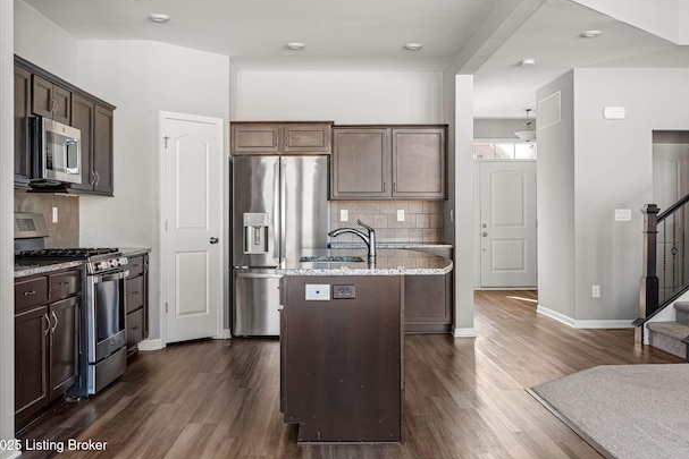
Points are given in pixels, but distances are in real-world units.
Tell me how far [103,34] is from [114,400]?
3225 mm

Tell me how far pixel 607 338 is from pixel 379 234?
8.34ft

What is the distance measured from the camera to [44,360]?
318cm

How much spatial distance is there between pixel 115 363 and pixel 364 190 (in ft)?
10.1

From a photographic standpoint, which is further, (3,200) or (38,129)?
(38,129)

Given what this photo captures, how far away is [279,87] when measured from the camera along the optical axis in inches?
243

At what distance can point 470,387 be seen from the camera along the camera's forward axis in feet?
12.6

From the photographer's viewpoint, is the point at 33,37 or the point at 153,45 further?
the point at 153,45

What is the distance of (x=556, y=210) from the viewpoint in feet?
20.8

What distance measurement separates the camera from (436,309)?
227 inches

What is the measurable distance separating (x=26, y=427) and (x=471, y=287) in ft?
13.1

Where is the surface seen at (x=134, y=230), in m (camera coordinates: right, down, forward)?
(-1.91, 0.01, 5.08)

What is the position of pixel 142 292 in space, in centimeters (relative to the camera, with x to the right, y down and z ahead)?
(-175, 55, 486)

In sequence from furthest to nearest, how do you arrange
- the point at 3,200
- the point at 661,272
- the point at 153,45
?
the point at 661,272 → the point at 153,45 → the point at 3,200

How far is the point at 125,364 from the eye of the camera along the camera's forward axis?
4179 mm

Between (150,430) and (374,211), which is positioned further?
(374,211)

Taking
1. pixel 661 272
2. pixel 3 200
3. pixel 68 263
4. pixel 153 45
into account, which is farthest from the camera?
pixel 661 272

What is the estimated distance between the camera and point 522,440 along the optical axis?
2.89 m

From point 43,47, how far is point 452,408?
4.20 metres

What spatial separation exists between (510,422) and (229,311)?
3.20 meters

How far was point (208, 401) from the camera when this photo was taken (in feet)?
11.6

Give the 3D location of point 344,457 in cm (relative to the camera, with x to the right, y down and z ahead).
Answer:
(0, 110, 270)

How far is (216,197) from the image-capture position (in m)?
5.46
